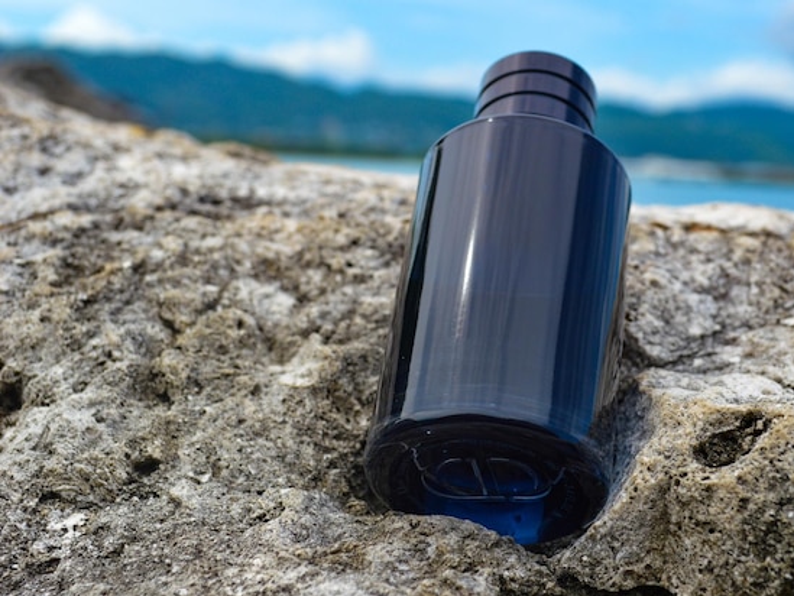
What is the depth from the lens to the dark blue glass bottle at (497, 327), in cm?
36.9
